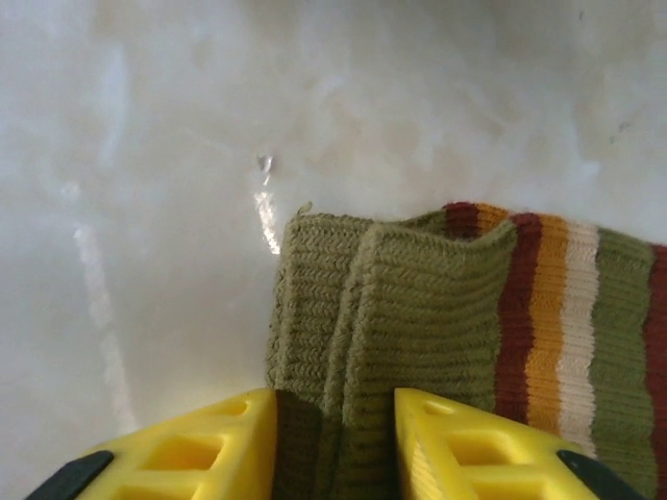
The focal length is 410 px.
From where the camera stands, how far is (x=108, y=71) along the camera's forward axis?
9.7 centimetres

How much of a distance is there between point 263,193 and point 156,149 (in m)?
0.03

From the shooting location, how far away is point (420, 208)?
107 mm

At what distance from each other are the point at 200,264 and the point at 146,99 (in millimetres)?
42

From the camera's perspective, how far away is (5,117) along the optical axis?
9.3 cm

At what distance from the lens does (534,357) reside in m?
0.10

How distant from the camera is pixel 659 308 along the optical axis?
0.11 meters

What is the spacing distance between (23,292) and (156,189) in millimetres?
36

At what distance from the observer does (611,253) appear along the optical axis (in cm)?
10.7

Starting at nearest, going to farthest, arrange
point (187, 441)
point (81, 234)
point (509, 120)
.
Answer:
point (187, 441) → point (81, 234) → point (509, 120)

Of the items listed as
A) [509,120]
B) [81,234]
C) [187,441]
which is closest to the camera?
[187,441]

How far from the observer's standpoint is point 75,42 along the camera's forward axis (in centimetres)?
9.7

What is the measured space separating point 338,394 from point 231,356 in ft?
0.09

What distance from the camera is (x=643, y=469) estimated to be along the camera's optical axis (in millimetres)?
104

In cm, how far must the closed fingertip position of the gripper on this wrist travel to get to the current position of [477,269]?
4.6

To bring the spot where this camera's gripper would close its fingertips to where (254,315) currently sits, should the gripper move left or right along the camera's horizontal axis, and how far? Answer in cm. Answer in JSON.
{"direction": "left", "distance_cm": 1.9}

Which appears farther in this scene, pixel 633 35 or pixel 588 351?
pixel 633 35

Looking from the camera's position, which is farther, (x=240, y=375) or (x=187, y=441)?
(x=240, y=375)

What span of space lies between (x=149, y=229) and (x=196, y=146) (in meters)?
0.02

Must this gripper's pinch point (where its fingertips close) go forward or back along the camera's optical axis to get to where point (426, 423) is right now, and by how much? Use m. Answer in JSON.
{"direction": "back", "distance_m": 0.021}

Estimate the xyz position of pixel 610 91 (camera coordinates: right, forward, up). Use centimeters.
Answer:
(8.3, 12.1, 4.9)

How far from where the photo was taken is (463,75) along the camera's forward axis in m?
0.11

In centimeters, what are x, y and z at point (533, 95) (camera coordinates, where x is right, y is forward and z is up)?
(5.7, 11.6, 4.6)

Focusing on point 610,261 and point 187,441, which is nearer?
point 187,441

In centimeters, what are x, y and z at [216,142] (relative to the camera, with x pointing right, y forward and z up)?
(-2.9, 10.0, 2.7)

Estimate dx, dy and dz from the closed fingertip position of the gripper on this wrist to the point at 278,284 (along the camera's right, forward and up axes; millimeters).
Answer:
(-13, 3, 28)
